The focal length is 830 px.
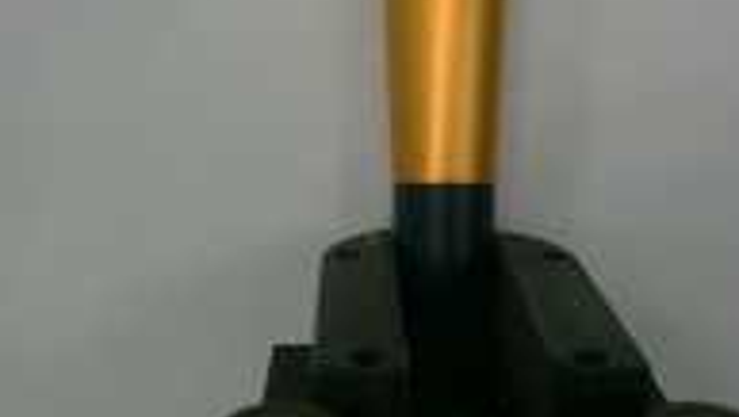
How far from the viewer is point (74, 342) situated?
115 millimetres

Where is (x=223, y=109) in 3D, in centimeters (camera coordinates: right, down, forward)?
(-2.0, -1.3, 11.3)

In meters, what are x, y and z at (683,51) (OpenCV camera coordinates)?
(0.042, -0.021, 0.112)

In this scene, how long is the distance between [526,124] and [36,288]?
0.071 meters

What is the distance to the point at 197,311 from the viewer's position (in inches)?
4.52

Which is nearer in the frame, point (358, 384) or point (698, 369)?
point (358, 384)

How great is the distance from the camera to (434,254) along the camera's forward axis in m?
0.093

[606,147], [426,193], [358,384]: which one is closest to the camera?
[358,384]

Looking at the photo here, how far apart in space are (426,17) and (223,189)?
0.040 metres

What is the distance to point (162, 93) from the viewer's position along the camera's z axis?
113 millimetres

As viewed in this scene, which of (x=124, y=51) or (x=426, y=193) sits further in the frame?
(x=124, y=51)

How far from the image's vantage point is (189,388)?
0.378 feet

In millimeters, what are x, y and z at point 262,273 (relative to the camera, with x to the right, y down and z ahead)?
(-15, 9, 114)

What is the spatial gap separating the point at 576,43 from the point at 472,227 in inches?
1.35

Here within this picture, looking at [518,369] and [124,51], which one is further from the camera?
[124,51]

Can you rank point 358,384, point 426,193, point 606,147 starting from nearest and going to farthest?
point 358,384 < point 426,193 < point 606,147

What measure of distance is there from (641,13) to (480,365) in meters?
0.052

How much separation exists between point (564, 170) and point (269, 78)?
4.2cm

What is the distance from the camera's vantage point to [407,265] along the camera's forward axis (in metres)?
0.095

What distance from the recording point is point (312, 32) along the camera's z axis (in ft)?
0.369

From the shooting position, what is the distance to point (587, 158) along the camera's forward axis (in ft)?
0.370

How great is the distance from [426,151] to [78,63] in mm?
52

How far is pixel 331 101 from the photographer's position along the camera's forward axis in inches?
4.45
